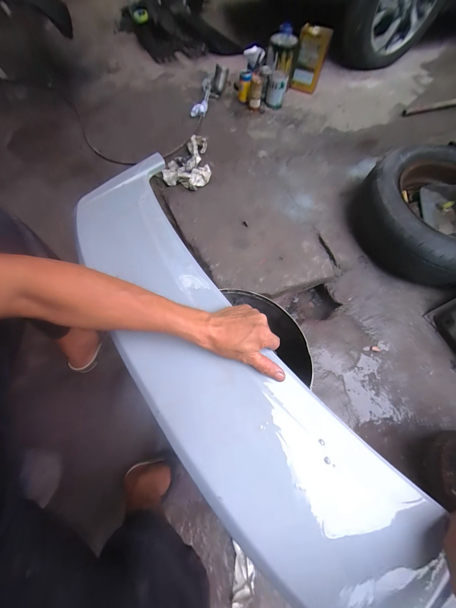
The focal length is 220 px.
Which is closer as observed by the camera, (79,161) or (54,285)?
(54,285)

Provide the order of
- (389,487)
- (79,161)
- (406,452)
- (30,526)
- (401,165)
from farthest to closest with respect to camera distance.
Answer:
(79,161), (401,165), (406,452), (30,526), (389,487)

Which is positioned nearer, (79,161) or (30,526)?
(30,526)

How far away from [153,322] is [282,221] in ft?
2.660

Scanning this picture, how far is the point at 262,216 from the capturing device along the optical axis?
3.147 ft

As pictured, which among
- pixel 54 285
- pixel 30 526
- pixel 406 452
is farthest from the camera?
pixel 406 452

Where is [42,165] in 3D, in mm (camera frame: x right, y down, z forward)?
(-979, -734, 1182)

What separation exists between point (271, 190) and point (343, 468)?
1044mm

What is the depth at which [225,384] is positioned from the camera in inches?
13.45

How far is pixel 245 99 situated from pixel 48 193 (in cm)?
124.7

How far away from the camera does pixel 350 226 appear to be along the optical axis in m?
0.951

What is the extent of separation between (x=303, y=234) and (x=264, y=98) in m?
0.966

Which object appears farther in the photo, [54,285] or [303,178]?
[303,178]

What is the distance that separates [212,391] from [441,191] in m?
1.273

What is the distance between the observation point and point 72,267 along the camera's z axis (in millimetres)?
285

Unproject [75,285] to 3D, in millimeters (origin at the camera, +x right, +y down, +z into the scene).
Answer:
(-189, -22, 276)

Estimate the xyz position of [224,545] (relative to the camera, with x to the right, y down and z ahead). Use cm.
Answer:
(-1.0, 60.5, 55.9)

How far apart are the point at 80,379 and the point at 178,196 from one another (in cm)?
82.8

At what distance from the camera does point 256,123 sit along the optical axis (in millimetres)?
1253

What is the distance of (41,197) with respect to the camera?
1237mm

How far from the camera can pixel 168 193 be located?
1009mm

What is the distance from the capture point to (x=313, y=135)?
1200 mm

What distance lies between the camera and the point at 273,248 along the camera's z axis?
2.939 feet
